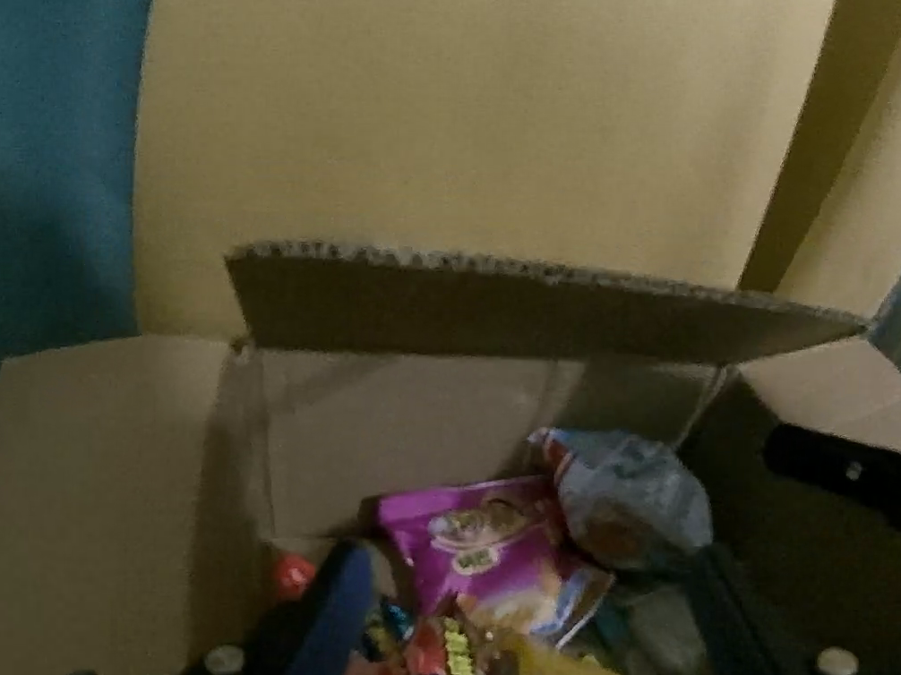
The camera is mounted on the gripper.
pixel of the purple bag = x=494, y=551
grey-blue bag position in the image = x=628, y=496
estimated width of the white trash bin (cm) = not found
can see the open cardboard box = yes
